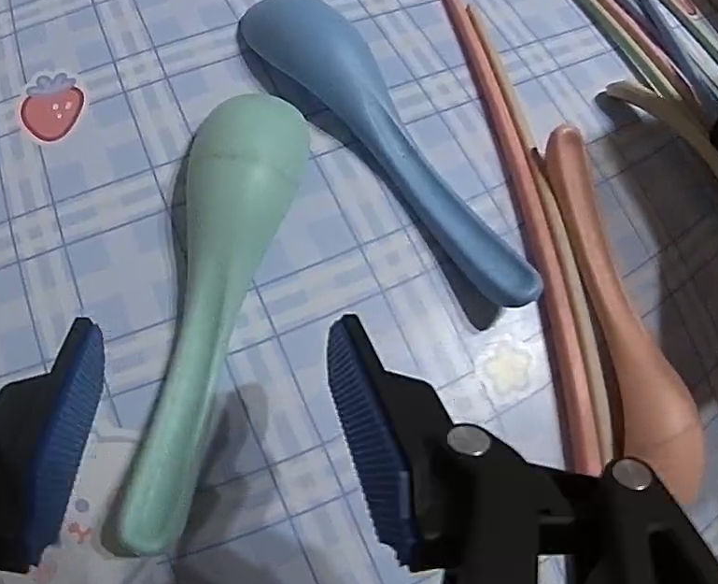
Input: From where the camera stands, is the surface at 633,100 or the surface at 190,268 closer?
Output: the surface at 190,268
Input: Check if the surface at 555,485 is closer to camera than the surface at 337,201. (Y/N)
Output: Y
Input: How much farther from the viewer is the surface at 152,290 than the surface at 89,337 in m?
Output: roughly 0.058 metres
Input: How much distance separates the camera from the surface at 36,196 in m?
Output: roughly 0.164 metres
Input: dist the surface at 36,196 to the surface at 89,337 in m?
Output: roughly 0.088 metres
